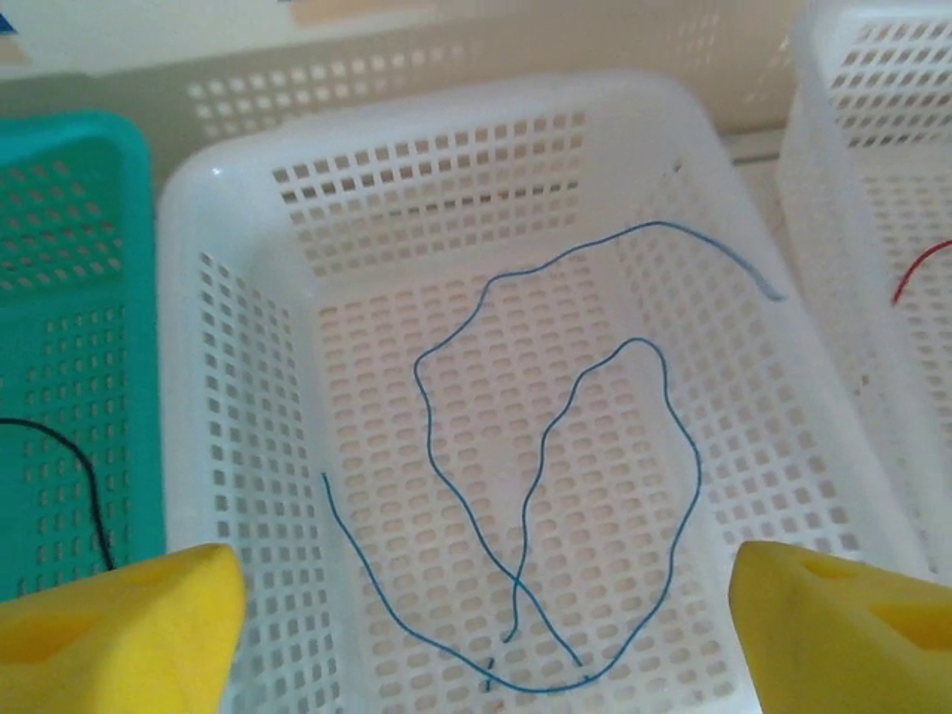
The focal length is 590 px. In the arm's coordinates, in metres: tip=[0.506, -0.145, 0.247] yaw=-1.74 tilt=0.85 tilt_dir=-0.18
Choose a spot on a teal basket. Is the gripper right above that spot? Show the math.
Teal basket: at (78, 241)
Spot straight below the gripper: (479, 596)
Error right in the picture ≈ -0.229 m
Error up in the picture ≈ 0.188 m
Picture right, in the arm's axes = (cos(yaw), sin(yaw)) = (cos(-1.74), sin(-1.74)) = (-0.168, -0.986)
Picture up, in the arm's axes = (-sin(yaw), cos(yaw)) = (0.986, -0.168)
Move = error right × picture right + error up × picture up = -0.229 × (-0.168, -0.986) + 0.188 × (0.986, -0.168) = (0.224, 0.194) m
Goal = tip + move = (0.506, -0.145) + (0.224, 0.194) = (0.730, 0.049) m
Length of the move = √(0.224² + 0.194²) = 0.296 m
Lined up (within 0.02 m)? 0.296 ≥ 0.02, so no
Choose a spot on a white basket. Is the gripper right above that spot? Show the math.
White basket: at (329, 244)
Spot straight below the gripper: (479, 596)
Error right in the picture ≈ -0.085 m
Error up in the picture ≈ 0.186 m
Picture right, in the arm's axes = (cos(yaw), sin(yaw)) = (cos(-1.74), sin(-1.74)) = (-0.168, -0.986)
Picture up, in the arm's axes = (-sin(yaw), cos(yaw)) = (0.986, -0.168)
Move = error right × picture right + error up × picture up = -0.085 × (-0.168, -0.986) + 0.186 × (0.986, -0.168) = (0.198, 0.053) m
Goal = tip + move = (0.506, -0.145) + (0.198, 0.053) = (0.704, -0.092) m
Length of the move = √(0.198² + 0.053²) = 0.205 m
Lined up (within 0.02 m)? 0.205 ≥ 0.02, so no
